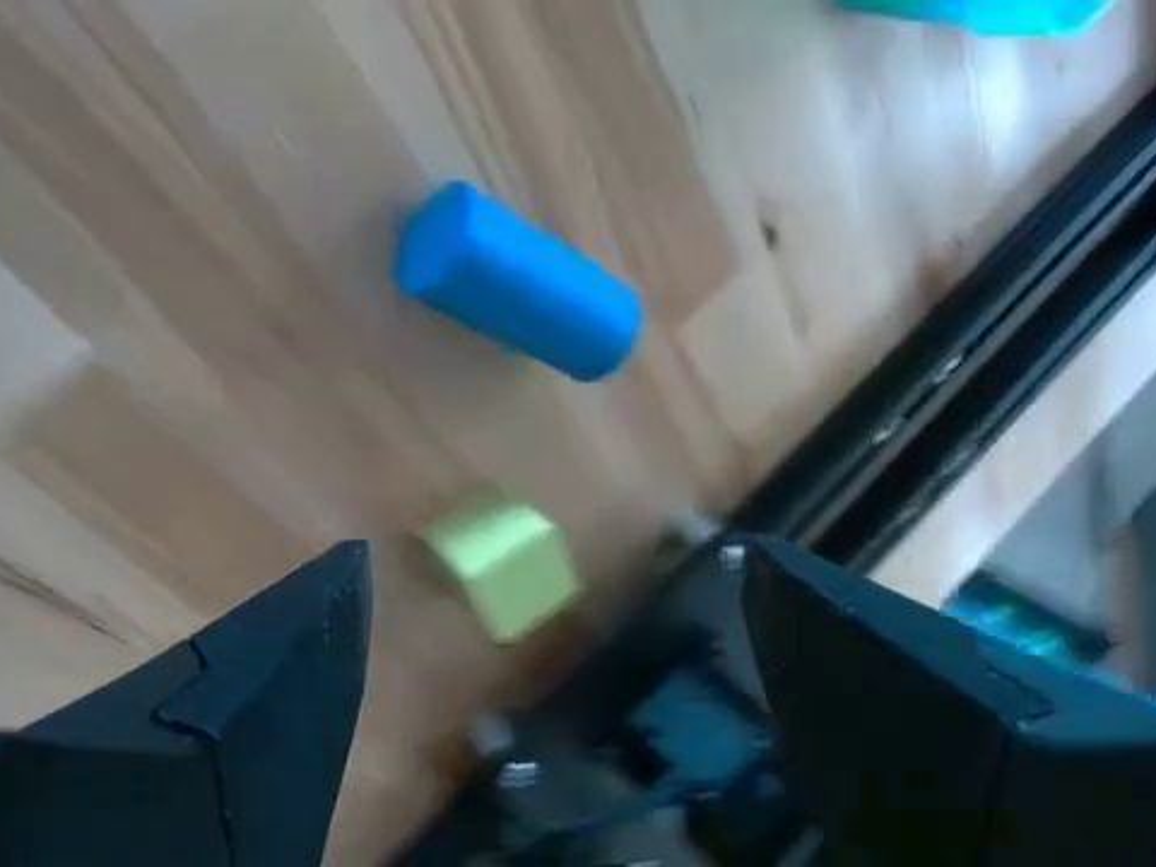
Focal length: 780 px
Considering only width, is the yellow-green cube at [502, 571] narrow enough to pass between fingers opened to 0.014 m?
Answer:
No
The blue cylinder block at [516, 280] remains still. In the picture, must the yellow-green cube at [502, 571] travel down or up to get to it?
Answer:
up
